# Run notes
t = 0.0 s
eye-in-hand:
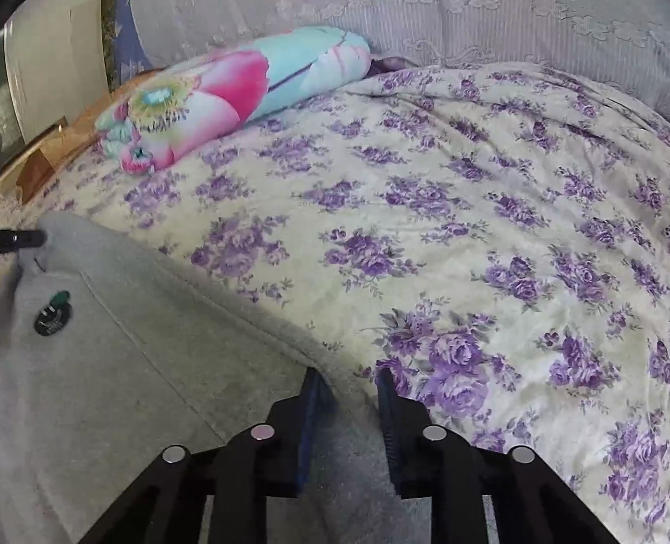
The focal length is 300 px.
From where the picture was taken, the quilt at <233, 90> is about 29.7 centimetres away.
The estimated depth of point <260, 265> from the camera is 19.2 centimetres.
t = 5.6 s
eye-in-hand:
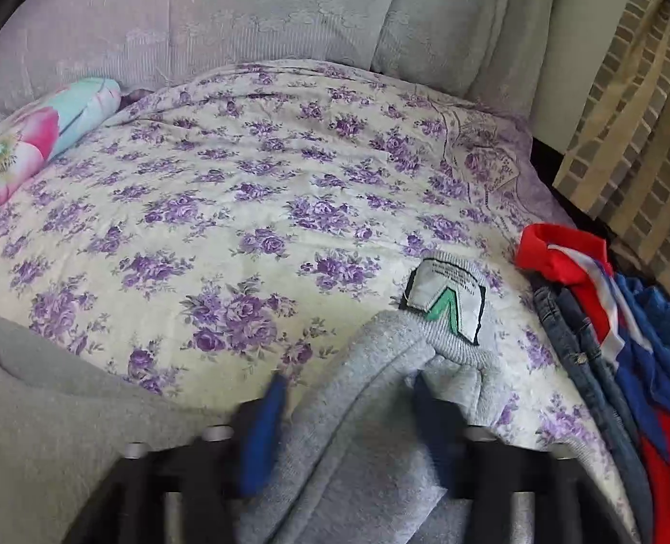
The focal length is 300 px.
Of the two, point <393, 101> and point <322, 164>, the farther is point <393, 101>.
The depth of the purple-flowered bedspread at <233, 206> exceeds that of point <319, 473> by 20.4 centimetres.
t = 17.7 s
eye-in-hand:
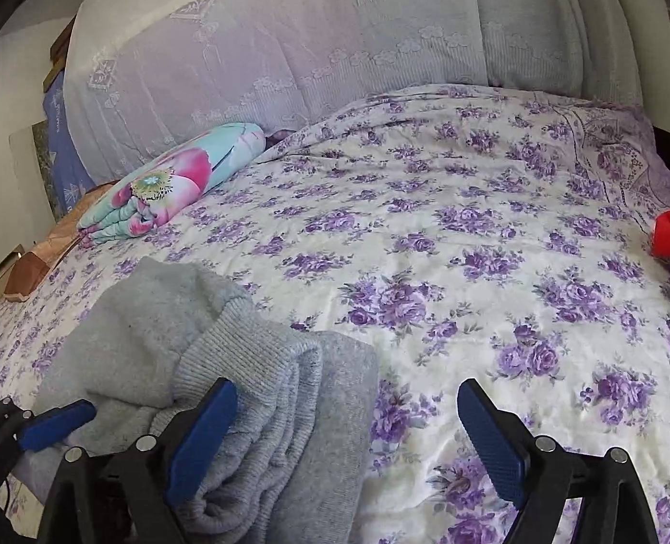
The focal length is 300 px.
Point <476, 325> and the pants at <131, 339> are 20.6 centimetres apart.
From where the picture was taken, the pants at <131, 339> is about 11.7 centimetres away.
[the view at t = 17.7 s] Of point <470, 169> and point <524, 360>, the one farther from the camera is point <470, 169>.
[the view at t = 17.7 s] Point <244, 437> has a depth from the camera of 9.4 centimetres.
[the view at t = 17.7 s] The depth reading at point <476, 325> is 18.2 centimetres.
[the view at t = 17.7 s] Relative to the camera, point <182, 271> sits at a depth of 15.3 centimetres.
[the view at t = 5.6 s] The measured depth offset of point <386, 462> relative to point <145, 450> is 3.0 centimetres.
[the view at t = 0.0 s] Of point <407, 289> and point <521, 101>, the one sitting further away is point <521, 101>.
